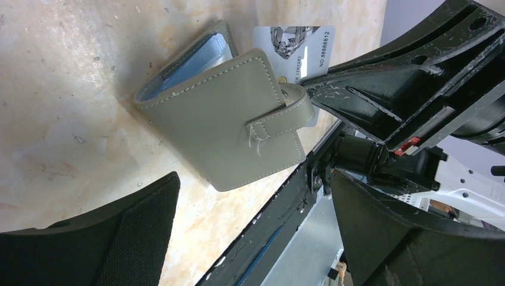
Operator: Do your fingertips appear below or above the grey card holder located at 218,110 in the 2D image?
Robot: The fingertips appear below the grey card holder located at 218,110 in the 2D image.
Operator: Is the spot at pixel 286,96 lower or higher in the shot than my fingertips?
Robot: In the shot, the spot at pixel 286,96 appears higher than the fingertips.
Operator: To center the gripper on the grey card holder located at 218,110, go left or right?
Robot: Going by the photo, left.
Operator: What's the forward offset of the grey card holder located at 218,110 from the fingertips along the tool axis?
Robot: Approx. 23 millimeters.
